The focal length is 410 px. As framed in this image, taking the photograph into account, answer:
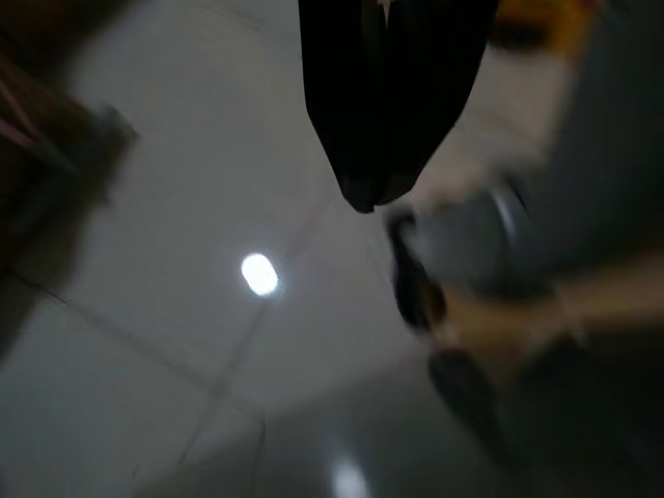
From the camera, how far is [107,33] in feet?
2.81

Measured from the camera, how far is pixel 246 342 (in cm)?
68.6

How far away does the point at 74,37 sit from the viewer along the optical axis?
0.86m

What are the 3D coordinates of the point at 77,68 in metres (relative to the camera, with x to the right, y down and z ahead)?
(-0.527, -0.387, 0.841)

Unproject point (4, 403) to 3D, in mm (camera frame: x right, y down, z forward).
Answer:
(-631, 283, 784)

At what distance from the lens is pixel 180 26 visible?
33.73 inches

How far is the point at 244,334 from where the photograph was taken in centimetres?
68.7

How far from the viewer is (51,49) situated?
33.27 inches

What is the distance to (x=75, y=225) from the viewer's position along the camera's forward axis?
0.80m

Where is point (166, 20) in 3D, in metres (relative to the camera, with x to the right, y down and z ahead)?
(-0.350, -0.498, 0.860)

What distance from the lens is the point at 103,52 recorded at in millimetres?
847

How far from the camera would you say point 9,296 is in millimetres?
793
